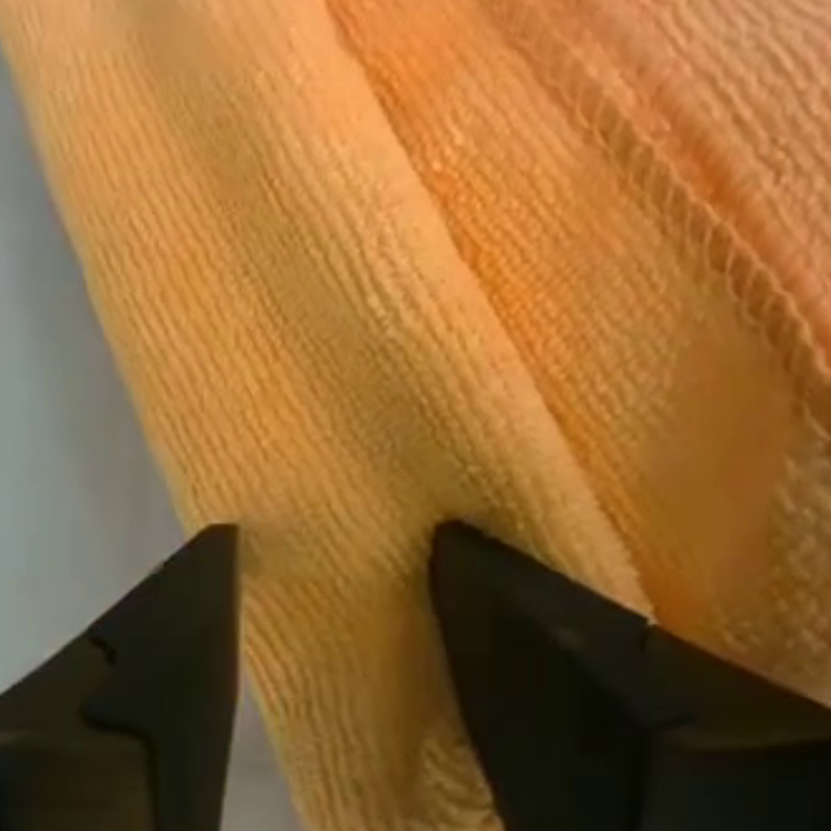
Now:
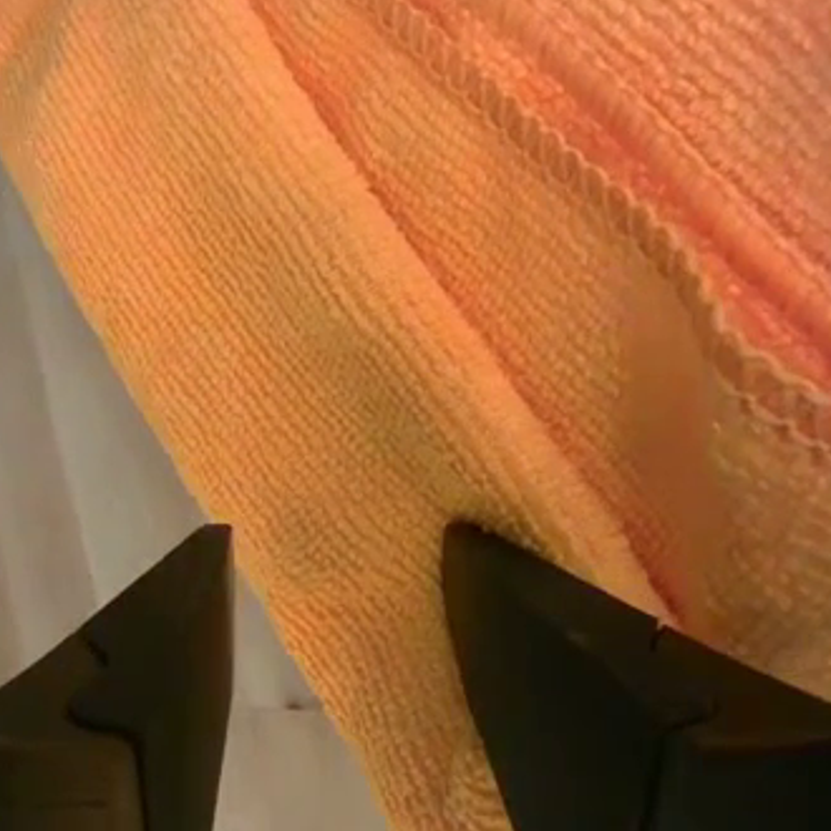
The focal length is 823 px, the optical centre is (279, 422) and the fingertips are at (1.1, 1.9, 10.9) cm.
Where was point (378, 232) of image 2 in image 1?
[427, 227]
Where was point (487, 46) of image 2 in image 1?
[604, 69]
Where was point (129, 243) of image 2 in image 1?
[143, 179]
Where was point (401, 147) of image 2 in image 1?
[490, 140]
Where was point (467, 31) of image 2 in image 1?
[586, 51]
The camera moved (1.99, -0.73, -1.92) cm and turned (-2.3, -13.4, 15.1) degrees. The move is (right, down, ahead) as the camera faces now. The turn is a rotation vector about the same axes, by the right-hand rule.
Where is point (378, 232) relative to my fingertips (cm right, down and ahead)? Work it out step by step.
In image 1: (427, 227)
Lens distortion: small
With the camera's turn undone = (427, 227) rotated by (2.3, 13.4, -15.1) degrees = (572, 117)
Parallax in x = 572 - 378 = 194 px
Pixels from centre = 572 - 279 = 293 px
Depth = (focal length × move right - pixels from centre × move ahead) / parallax = (823 × 1.99 - 293 × (-1.92)) / 194 = (1637.77 - (-562.56)) / 194 = 2200.33 / 194 = 11.3 cm
Right of the camera = (x - centre x) × depth / focal length = (378 - 279) × 11.3 / 823 = 1.4 cm
Down from the camera = (y - centre y) × depth / focal length = (232 - 422) × 11.3 / 823 = -2.6 cm
From the fingertips = (right, down, depth) - fingertips = (1.4, -2.6, 11.3) - (1.1, 1.9, 10.9) = (0.3, -4.5, 0.4) cm
Between the fingers? no
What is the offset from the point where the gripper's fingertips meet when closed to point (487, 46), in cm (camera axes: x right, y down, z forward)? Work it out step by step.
In image 1: (604, 69)
Lens distortion: small
With the camera's turn undone = (604, 69) rotated by (2.3, 13.4, -15.1) degrees = (732, -126)
Parallax in x = 732 - 487 = 245 px
Pixels from centre = 732 - 279 = 453 px
Depth = (focal length × move right - pixels from centre × move ahead) / parallax = (823 × 1.99 - 453 × (-1.92)) / 245 = (1637.77 - (-869.76)) / 245 = 2507.53 / 245 = 10.2 cm
Right of the camera = (x - centre x) × depth / focal length = (487 - 279) × 10.2 / 823 = 2.6 cm
Down from the camera = (y - centre y) × depth / focal length = (46 - 422) × 10.2 / 823 = -4.7 cm
From the fingertips = (right, down, depth) - fingertips = (2.6, -4.7, 10.2) - (1.1, 1.9, 10.9) = (1.5, -6.6, -0.7) cm
Between the fingers? no
